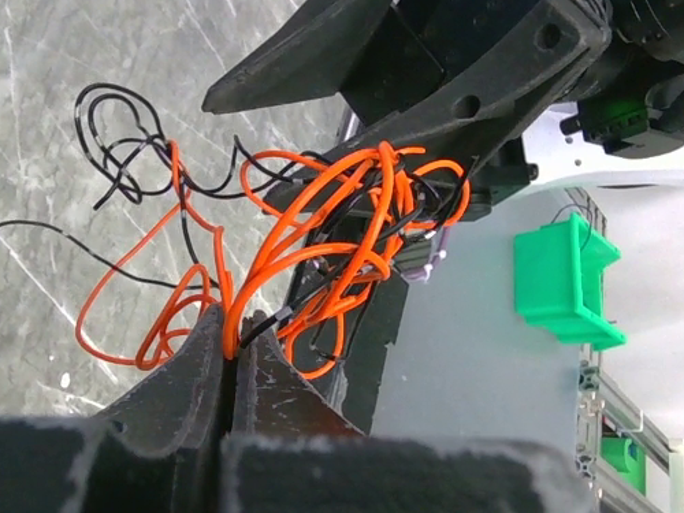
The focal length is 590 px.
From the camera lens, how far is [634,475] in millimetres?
898

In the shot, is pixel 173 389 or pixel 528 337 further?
pixel 528 337

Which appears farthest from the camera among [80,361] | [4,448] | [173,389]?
[80,361]

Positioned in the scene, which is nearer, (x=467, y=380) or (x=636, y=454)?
(x=467, y=380)

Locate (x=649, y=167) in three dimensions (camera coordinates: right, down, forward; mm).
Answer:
(229, -67, 475)

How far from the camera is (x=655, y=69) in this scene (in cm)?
30.0

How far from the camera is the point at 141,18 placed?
410 mm

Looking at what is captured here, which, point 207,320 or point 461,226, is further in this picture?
point 461,226

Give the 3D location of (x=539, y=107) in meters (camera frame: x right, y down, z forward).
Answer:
(0.069, -0.053, 0.217)

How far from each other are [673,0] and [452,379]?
433mm

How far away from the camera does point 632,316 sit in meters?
1.576

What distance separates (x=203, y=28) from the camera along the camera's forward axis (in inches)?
17.86

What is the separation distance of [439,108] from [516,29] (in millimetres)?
35

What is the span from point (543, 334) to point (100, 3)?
0.639 meters

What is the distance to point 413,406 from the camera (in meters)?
0.556

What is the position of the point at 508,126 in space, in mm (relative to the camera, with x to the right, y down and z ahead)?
(59, -47, 220)

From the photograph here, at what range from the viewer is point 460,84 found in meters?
0.208

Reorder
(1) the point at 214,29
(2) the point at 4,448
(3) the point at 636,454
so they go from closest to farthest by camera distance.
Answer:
(2) the point at 4,448 < (1) the point at 214,29 < (3) the point at 636,454

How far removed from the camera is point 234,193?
44.7 centimetres

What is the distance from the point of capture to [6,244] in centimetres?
31.3

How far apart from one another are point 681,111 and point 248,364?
0.291 meters

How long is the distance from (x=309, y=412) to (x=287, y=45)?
187 millimetres

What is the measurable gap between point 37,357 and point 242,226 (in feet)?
0.597
